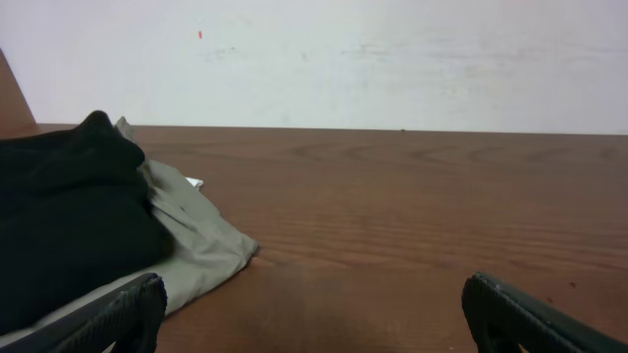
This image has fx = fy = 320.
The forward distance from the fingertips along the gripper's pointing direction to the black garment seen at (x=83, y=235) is 12.5 centimeters.
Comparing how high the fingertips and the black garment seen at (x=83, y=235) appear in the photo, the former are lower.
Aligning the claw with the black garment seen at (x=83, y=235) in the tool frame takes 17.6 centimeters left and 7.4 centimeters down.
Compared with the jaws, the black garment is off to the left.
